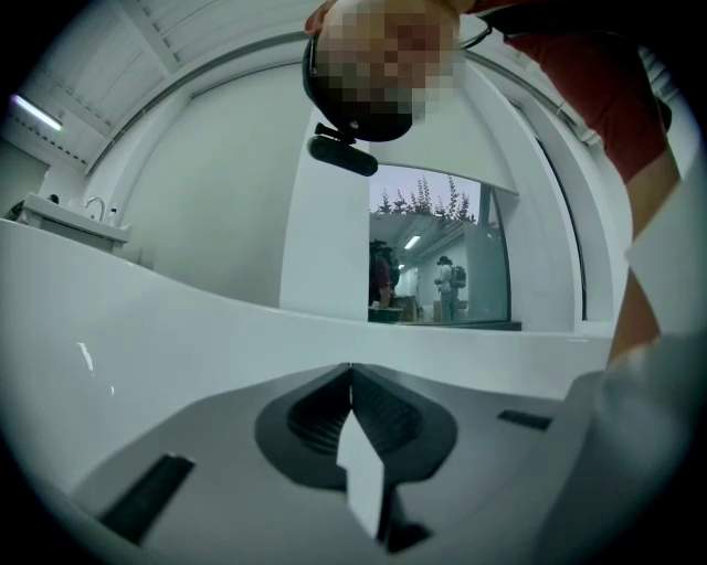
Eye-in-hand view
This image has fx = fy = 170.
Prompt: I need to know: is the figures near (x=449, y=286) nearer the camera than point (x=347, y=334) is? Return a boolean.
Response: false

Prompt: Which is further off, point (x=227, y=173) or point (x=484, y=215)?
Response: In this photo, of point (x=227, y=173) and point (x=484, y=215), the more distant one is point (x=484, y=215).

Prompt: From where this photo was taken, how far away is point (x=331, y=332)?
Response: The depth at point (x=331, y=332) is 33.3 cm.

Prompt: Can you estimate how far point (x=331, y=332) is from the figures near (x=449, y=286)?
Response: The vector from the figures near (x=449, y=286) to point (x=331, y=332) has a length of 70.0 cm.

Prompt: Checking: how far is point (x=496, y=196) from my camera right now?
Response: The estimated depth of point (x=496, y=196) from the camera is 76.6 cm.

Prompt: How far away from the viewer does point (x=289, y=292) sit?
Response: In this image, the depth of point (x=289, y=292) is roughly 37.0 cm.

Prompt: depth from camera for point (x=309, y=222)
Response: The z-distance from the camera to point (x=309, y=222) is 38.7 cm.

